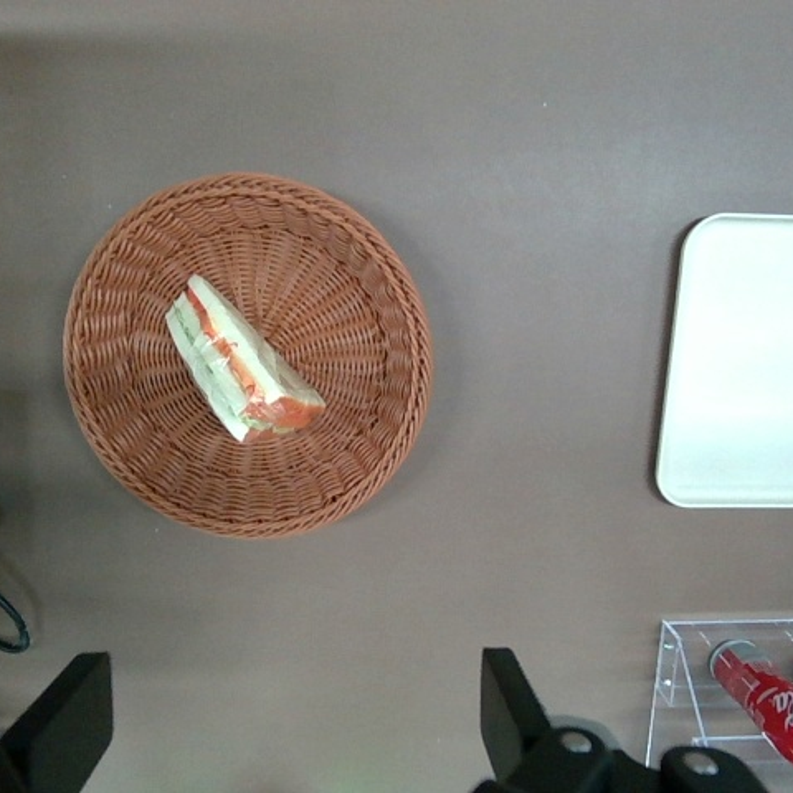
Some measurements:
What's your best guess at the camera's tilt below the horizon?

80°.

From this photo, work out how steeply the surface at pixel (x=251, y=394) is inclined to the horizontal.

23°.

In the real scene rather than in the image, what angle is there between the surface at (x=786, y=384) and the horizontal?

0°.

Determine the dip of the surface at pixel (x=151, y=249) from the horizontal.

49°.

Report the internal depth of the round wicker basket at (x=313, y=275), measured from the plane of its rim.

47 mm.

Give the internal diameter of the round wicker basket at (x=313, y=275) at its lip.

274 mm.

